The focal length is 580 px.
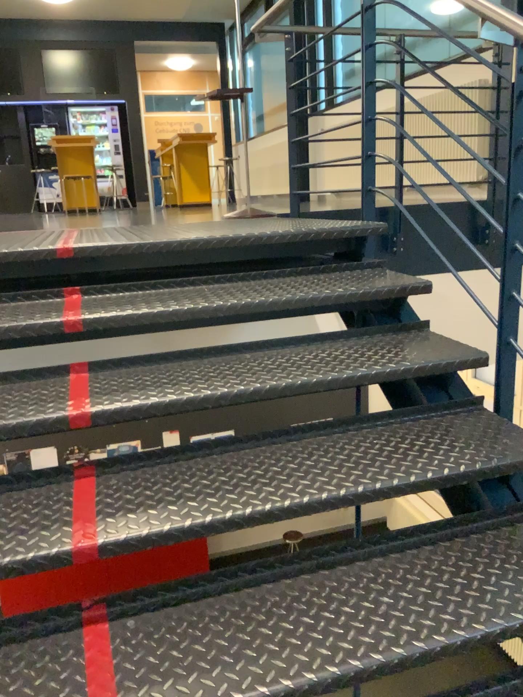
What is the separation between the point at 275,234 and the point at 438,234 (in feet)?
5.53

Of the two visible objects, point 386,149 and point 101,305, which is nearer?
point 101,305

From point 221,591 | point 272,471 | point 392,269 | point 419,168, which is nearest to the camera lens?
point 221,591

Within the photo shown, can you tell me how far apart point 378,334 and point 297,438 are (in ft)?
1.75

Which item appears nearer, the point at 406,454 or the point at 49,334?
the point at 406,454

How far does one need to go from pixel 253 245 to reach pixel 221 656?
4.41ft

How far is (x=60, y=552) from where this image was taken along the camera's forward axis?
1142mm

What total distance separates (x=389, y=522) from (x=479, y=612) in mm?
329

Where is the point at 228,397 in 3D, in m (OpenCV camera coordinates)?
(-0.08, 0.14, 1.49)

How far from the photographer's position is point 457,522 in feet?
4.71

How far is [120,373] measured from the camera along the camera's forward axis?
1.63 meters

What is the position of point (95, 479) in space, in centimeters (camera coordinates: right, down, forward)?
(-39, 33, 137)

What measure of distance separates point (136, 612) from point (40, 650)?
0.61 ft

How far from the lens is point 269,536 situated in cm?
131

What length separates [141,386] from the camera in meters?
1.52

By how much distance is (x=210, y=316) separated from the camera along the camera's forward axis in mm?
1778

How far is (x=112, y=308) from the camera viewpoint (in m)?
1.69

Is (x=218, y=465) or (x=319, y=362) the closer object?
(x=218, y=465)

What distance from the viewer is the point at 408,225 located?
3398mm

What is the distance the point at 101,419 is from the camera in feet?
4.60

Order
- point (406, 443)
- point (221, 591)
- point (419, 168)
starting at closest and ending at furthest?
point (221, 591) < point (406, 443) < point (419, 168)

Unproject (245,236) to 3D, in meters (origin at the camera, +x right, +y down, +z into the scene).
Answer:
(-0.05, -0.37, 2.07)

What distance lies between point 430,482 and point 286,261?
41.5 inches
